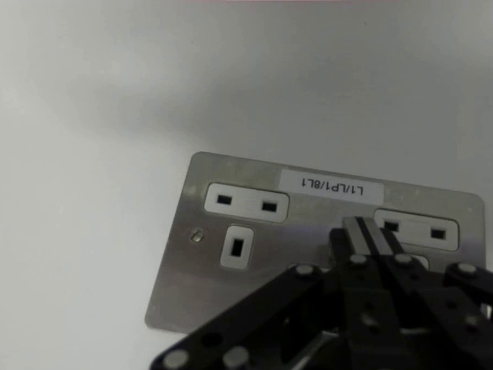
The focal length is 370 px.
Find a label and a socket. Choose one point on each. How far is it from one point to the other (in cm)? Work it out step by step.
Label: pixel (309, 183), depth ≈ 18.4 cm
Socket: pixel (420, 230), depth ≈ 17.6 cm
Difference in the image plane ≈ 5.7 cm
Depth difference = 18.4 − 17.6 = 0.8 cm
Straight-line distance = √(difference in the image plane² + depth difference²) = √(5.7² + 0.8²) = 5.8 cm
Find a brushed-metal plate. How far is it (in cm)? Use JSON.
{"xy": [197, 288], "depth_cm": 16.5}
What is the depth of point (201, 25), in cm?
22.3
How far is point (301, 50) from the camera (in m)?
0.218
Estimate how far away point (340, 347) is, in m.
0.085
